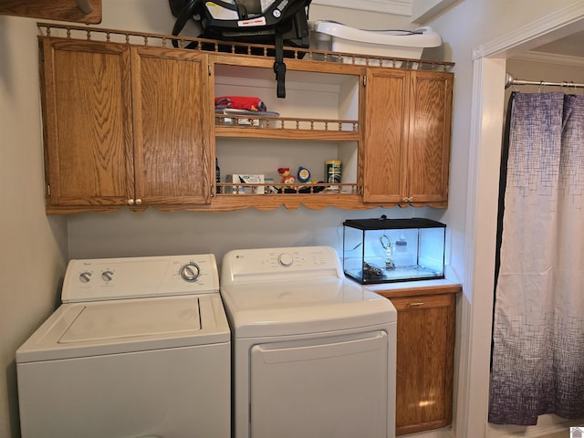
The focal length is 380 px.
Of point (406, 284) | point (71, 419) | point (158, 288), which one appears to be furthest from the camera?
point (406, 284)

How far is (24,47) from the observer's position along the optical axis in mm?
1451

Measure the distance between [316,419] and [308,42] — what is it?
1741 mm

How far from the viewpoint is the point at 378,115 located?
2023 millimetres

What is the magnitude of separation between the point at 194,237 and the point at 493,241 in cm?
163

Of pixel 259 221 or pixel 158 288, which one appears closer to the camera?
pixel 158 288

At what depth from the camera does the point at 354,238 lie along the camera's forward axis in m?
2.29

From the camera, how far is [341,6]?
2.26m

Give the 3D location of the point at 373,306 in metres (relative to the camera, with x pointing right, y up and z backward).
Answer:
(0.34, -0.37, -1.59)

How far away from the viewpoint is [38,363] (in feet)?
3.95

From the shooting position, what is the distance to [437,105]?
2113mm

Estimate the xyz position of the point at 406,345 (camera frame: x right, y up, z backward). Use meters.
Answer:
(0.62, -0.69, -2.05)

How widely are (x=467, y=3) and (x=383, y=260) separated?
150 cm

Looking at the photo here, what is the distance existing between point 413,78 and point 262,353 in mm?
1619

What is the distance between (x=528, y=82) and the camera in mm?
2074

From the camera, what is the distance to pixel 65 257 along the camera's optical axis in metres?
1.91

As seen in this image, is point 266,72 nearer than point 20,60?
No

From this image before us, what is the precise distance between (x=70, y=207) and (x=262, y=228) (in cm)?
99

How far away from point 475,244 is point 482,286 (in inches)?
9.3

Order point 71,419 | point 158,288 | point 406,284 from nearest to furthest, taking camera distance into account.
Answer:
1. point 71,419
2. point 158,288
3. point 406,284

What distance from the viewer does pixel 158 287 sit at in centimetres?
177

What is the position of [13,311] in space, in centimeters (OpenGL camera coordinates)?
(-97, -32, -130)

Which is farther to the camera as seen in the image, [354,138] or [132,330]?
[354,138]
